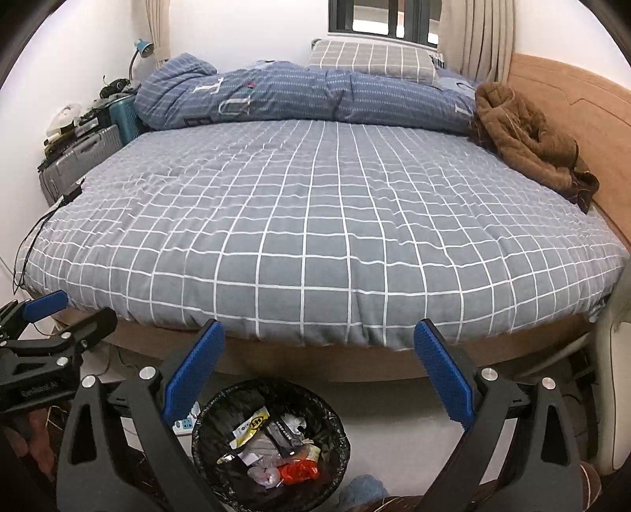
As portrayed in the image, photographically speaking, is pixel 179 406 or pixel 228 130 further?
pixel 228 130

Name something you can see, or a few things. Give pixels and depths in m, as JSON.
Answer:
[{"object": "yellow-and-white snack wrapper", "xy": [252, 427], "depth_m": 0.403}, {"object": "black liner", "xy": [335, 429], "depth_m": 0.344}]

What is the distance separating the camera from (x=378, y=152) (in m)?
0.568

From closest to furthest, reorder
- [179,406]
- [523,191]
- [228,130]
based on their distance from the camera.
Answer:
[179,406], [523,191], [228,130]

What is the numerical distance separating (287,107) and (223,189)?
24.05 inches

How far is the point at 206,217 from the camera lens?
1.104 feet

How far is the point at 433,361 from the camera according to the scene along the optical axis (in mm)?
88

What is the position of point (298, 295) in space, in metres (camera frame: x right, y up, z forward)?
(-0.023, -0.040, 0.247)

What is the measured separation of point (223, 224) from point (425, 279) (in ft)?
0.888

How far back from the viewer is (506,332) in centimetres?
25.4

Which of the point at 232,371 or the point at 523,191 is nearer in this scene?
the point at 232,371

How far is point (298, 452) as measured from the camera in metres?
0.399

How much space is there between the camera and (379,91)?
75.9 cm

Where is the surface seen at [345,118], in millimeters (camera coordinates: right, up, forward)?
(96, 543, 839)

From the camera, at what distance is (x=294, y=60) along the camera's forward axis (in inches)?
40.64

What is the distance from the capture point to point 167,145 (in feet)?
2.314

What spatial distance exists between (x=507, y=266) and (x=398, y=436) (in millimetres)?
549

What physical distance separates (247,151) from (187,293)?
44.3 cm
